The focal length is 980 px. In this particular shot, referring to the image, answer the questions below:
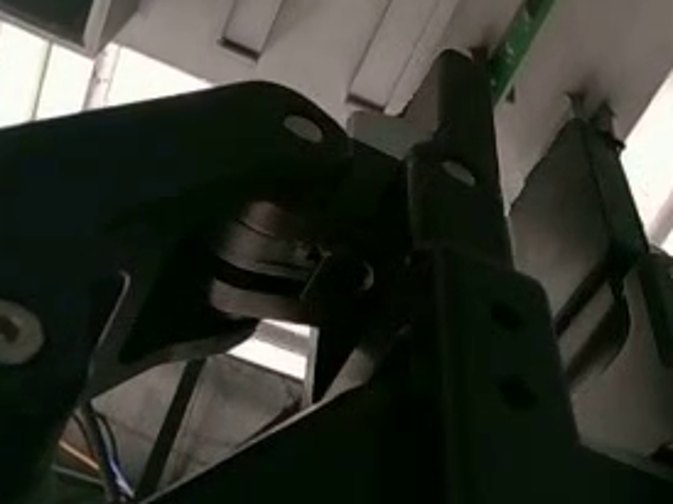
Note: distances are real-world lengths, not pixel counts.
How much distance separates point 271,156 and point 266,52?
0.211m

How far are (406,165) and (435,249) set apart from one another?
0.077ft

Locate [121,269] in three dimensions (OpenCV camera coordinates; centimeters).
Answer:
(-2.0, 0.1, 9.4)

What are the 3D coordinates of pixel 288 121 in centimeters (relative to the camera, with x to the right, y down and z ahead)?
(-0.5, -1.5, 11.5)

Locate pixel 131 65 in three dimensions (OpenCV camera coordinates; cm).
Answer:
(-6.8, -6.3, 33.2)

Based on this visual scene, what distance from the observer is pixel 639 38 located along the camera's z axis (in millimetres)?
292

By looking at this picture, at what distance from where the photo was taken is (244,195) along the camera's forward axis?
0.106 metres

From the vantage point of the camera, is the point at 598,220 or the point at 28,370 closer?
the point at 28,370

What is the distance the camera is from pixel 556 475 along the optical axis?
7.8cm

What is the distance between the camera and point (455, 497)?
7.3cm

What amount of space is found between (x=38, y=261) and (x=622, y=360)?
6.8 centimetres

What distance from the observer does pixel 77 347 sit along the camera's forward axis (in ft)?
0.257

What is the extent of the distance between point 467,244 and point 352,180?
0.017 m

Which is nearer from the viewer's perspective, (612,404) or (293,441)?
(293,441)

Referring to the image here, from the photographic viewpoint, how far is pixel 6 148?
0.095m

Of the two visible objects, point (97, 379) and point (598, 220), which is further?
point (598, 220)

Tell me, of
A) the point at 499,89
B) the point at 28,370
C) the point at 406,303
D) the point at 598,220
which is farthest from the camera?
the point at 499,89

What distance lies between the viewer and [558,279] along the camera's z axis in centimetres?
13.4

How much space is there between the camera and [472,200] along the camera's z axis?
11.6 cm

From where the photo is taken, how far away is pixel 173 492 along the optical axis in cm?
7.5

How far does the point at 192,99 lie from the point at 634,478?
0.204 feet

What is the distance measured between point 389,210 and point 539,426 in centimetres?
4.2

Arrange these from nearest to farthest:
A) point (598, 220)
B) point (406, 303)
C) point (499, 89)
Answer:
point (406, 303), point (598, 220), point (499, 89)
